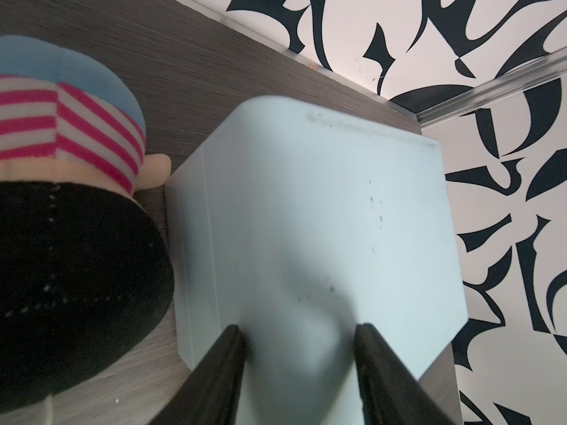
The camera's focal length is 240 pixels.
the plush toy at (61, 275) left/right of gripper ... Left.
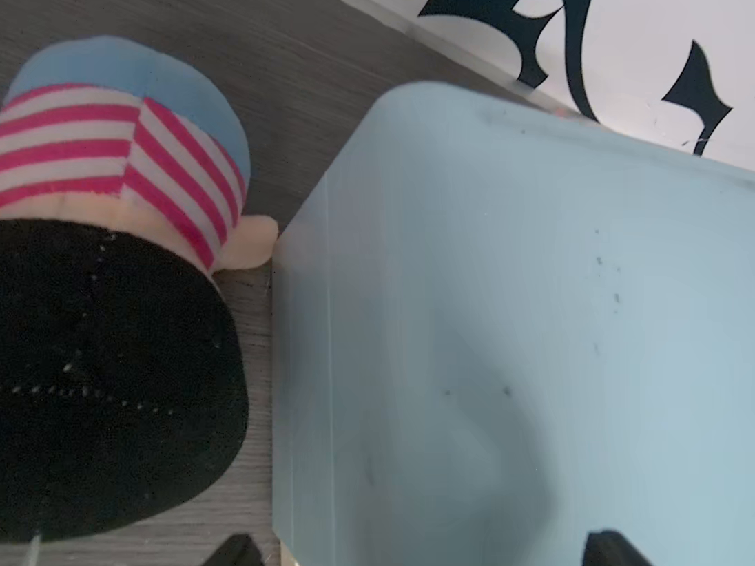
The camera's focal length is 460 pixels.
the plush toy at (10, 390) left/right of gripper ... Left.
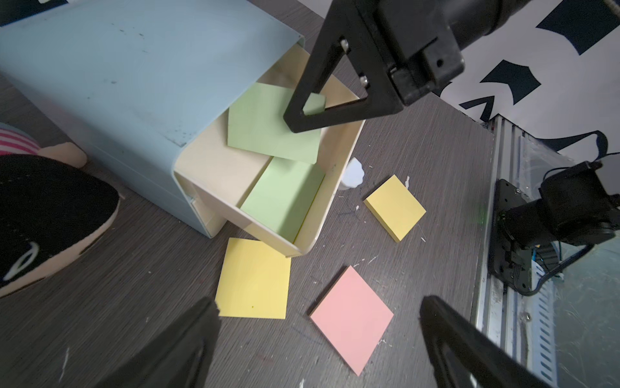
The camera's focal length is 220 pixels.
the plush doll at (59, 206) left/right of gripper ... Left.
